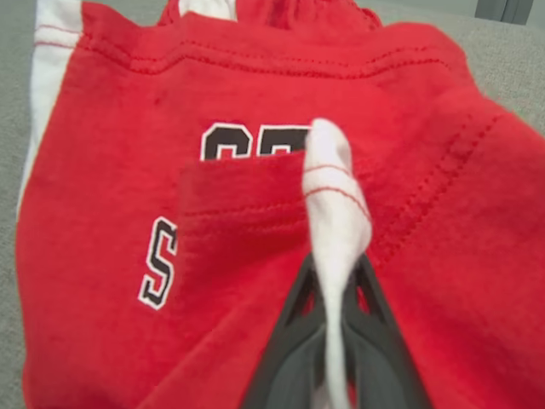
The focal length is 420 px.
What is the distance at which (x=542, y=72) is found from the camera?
21.5cm

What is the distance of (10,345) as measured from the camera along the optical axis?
14.0cm

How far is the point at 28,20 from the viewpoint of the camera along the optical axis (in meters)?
0.315

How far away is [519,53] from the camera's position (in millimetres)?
234

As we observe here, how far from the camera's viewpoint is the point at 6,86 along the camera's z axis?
0.821 feet

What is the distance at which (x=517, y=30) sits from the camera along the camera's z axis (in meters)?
0.269
